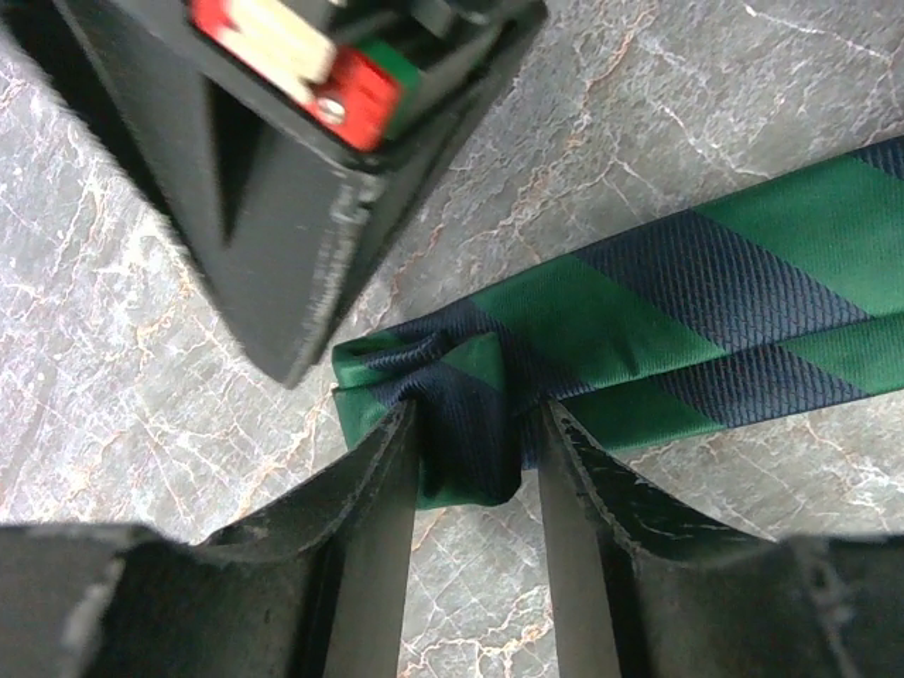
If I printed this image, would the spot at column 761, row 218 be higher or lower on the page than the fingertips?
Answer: higher
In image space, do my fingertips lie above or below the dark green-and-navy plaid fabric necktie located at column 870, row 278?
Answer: below
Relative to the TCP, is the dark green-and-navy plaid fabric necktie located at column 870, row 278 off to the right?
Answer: yes
